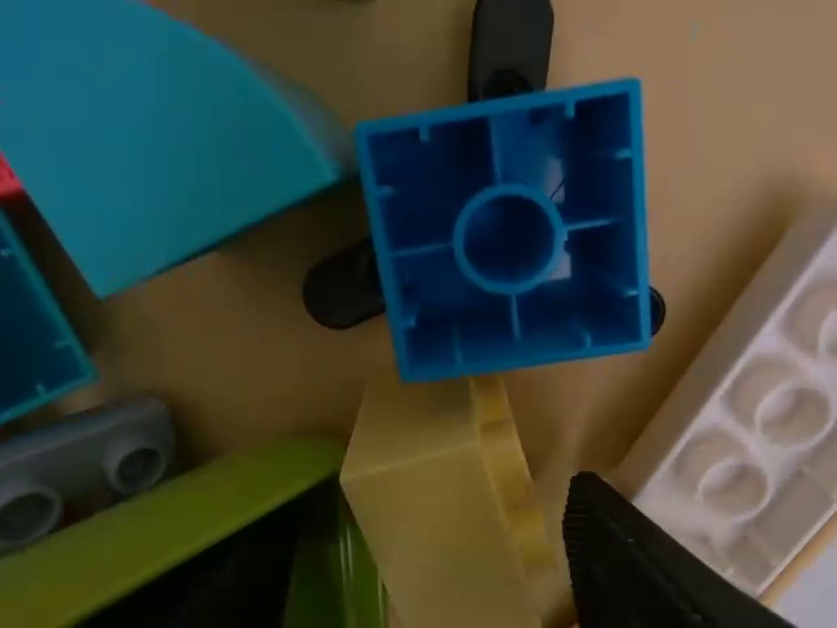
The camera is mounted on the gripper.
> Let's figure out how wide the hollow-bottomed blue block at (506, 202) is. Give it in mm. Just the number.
32
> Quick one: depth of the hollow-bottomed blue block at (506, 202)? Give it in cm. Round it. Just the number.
7
